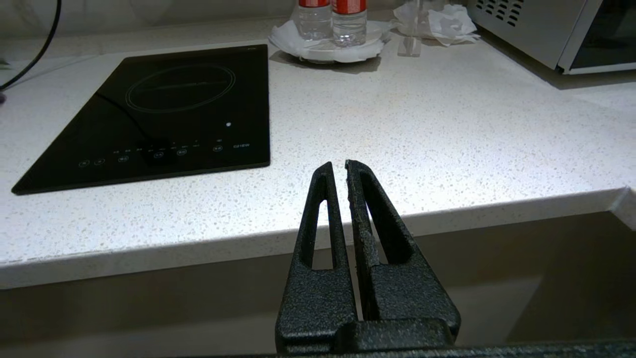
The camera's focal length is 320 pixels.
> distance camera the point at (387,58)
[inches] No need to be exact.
25 in
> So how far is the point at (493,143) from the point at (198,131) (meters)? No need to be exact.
0.40 m
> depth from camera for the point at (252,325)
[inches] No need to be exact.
19 in
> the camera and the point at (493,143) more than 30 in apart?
No
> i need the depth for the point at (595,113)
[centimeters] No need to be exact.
45 cm
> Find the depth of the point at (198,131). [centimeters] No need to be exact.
45 cm
